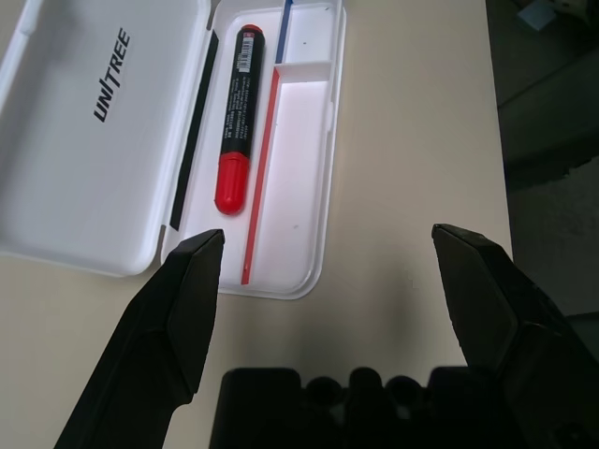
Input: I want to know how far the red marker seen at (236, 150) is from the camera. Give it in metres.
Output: 0.210
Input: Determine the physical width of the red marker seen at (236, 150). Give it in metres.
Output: 0.016
